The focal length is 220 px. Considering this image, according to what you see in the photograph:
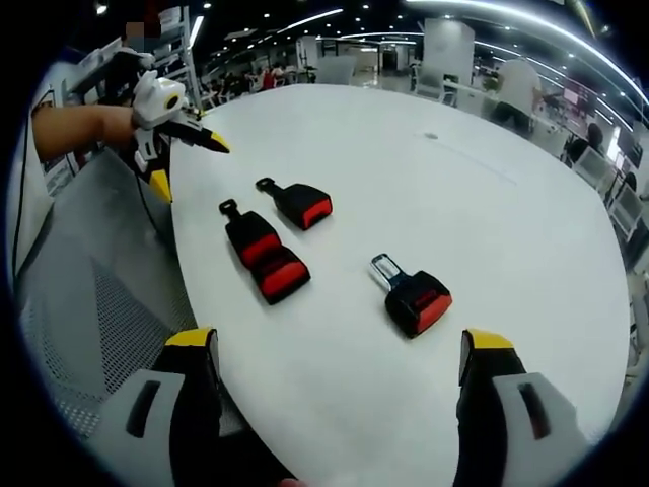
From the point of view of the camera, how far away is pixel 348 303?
21.1cm

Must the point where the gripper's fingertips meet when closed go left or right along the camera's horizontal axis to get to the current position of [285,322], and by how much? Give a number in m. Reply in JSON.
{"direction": "left", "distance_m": 0.048}

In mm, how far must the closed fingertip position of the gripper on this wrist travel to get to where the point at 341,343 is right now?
64

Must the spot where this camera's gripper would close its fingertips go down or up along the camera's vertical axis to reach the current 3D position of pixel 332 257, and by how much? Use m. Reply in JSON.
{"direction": "up", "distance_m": 0.046}

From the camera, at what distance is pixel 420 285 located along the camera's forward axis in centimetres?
19.0

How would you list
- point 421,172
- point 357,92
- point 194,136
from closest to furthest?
point 194,136
point 421,172
point 357,92

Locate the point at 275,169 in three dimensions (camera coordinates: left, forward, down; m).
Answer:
(0.108, 0.396, -0.145)

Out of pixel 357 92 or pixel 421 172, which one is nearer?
pixel 421 172

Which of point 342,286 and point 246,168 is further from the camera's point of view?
point 246,168

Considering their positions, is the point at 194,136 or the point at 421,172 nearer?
the point at 194,136

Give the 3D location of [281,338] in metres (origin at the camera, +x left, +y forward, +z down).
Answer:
(0.047, 0.187, 0.090)

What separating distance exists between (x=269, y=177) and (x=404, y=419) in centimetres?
41.1

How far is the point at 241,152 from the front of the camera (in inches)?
18.52

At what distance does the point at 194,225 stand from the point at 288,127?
408 millimetres

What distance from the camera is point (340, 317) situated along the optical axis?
0.662ft

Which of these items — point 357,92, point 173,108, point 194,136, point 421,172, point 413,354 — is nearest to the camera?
point 413,354

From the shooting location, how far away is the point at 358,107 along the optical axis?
2.206 ft

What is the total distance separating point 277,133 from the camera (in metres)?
0.529

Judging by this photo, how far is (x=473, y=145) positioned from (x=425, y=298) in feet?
1.929

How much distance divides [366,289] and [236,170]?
368 millimetres

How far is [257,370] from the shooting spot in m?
0.164

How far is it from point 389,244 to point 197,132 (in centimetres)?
33.2

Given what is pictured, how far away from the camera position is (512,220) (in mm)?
289

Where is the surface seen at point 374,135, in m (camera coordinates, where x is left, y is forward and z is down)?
(-0.114, 0.496, -0.279)

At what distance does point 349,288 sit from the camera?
223 millimetres

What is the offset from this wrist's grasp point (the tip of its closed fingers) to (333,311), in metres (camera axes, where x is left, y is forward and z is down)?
(0.001, 0.080, 0.005)

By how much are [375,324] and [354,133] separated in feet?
1.550
